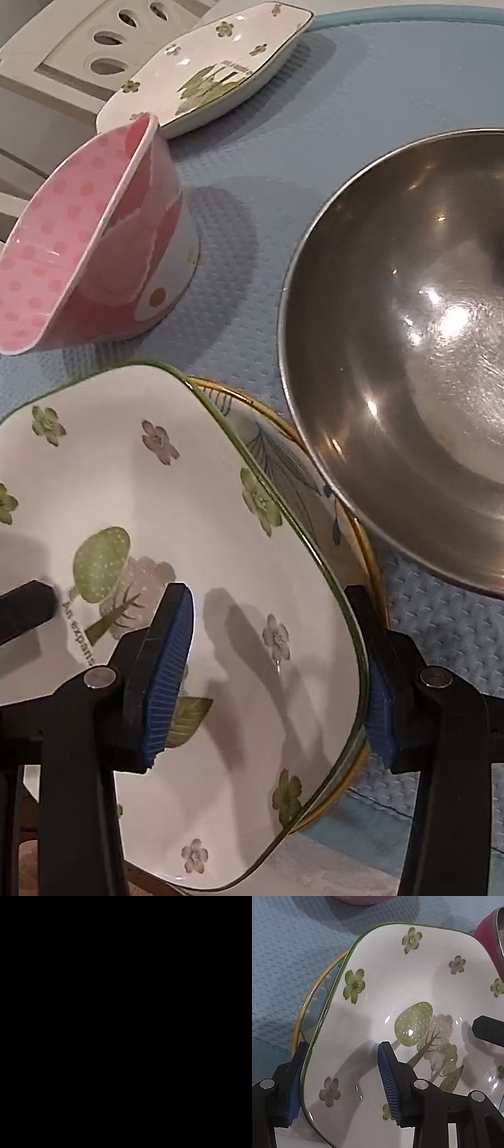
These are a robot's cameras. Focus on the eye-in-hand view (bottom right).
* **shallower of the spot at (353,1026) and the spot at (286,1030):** The spot at (353,1026).
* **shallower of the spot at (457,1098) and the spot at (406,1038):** The spot at (457,1098).
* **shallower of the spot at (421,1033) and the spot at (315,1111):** The spot at (315,1111).
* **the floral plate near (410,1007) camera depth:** 14.0 cm.
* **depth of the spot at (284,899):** 13.8 cm.
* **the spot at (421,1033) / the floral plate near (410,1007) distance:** 2.2 cm.
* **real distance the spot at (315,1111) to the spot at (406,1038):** 8.1 cm.
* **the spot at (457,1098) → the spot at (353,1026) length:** 7.1 cm.
